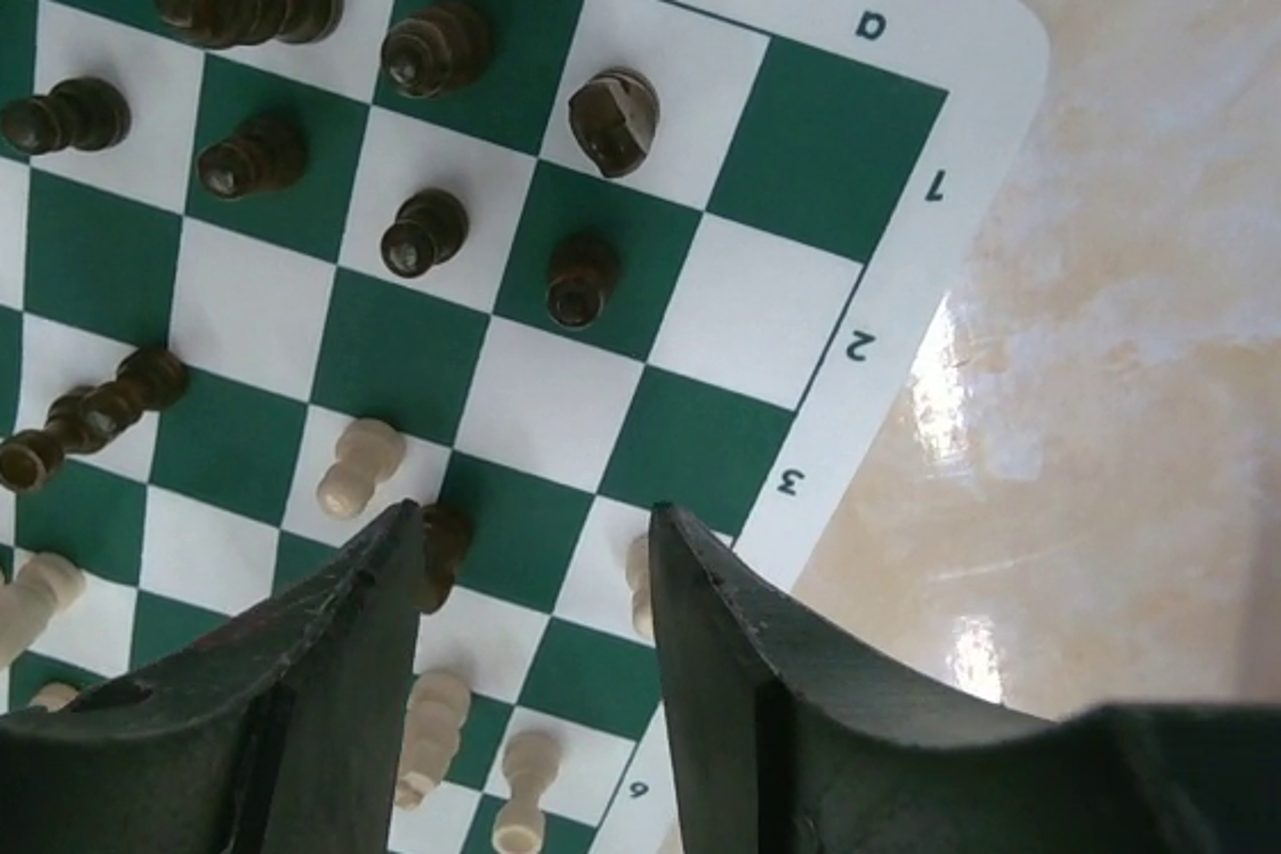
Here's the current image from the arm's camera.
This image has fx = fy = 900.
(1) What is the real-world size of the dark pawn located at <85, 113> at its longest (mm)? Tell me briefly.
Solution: Around 27 mm long.
